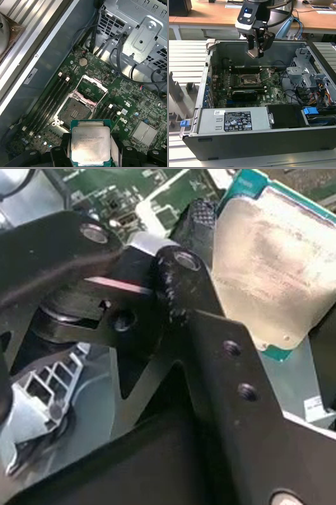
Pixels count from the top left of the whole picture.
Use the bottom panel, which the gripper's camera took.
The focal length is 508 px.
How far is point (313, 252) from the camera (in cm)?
14.0
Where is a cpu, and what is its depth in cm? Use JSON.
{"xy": [283, 264], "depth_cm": 14.2}
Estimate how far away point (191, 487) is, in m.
0.067
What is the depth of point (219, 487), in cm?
6.6
